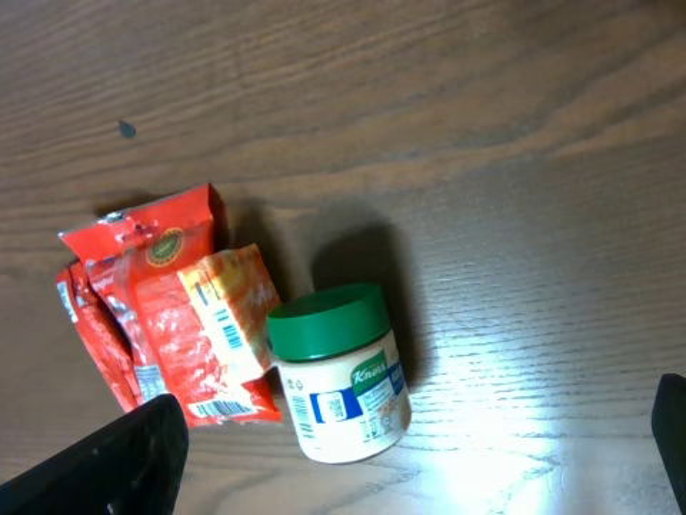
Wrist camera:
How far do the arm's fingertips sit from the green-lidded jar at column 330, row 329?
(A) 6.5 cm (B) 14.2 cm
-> B
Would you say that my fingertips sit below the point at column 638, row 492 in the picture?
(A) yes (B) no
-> B
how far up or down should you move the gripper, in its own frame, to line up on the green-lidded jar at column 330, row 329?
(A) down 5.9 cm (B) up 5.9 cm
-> A
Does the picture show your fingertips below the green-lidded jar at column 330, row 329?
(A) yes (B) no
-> A
